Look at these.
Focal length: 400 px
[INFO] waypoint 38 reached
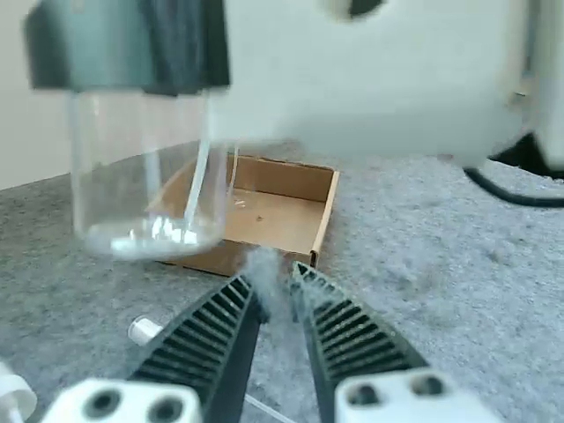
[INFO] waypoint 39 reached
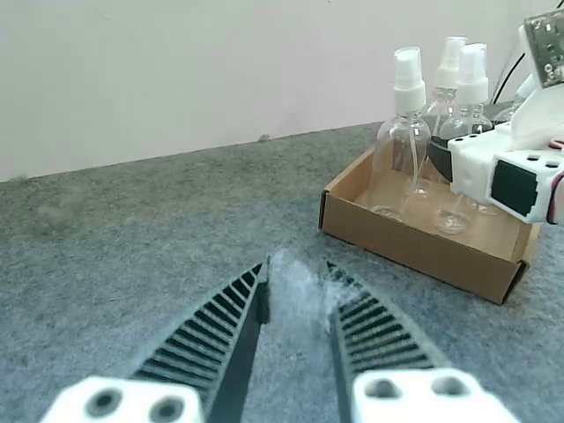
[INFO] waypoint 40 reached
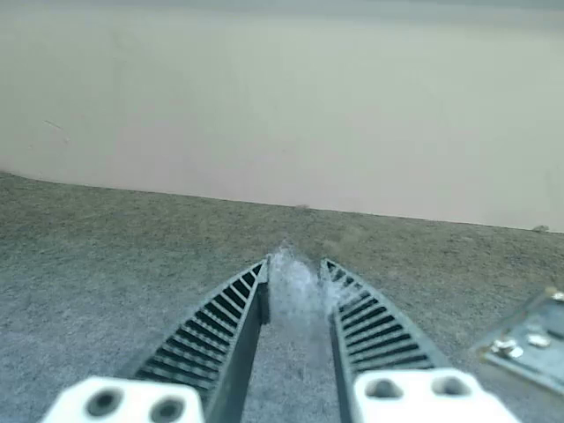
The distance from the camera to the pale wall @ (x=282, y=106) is 0.427 meters.
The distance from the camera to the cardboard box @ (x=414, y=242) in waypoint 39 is 0.292 meters.
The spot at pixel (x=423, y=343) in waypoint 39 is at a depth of 0.092 meters.
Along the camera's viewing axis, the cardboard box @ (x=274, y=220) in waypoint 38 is 0.421 meters out.
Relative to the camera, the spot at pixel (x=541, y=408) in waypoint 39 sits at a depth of 0.215 meters.
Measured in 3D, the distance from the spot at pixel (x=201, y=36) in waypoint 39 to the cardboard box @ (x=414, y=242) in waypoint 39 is 0.292 meters.
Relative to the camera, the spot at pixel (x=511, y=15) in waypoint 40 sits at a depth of 0.361 meters.
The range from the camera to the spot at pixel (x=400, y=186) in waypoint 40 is 0.448 meters.
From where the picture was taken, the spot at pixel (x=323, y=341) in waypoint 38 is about 0.095 meters away.
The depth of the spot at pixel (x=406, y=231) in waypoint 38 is 0.426 meters.
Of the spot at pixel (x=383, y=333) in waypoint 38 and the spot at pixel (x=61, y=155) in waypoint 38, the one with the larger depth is the spot at pixel (x=61, y=155) in waypoint 38.
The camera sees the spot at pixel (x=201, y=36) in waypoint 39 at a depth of 0.407 meters.
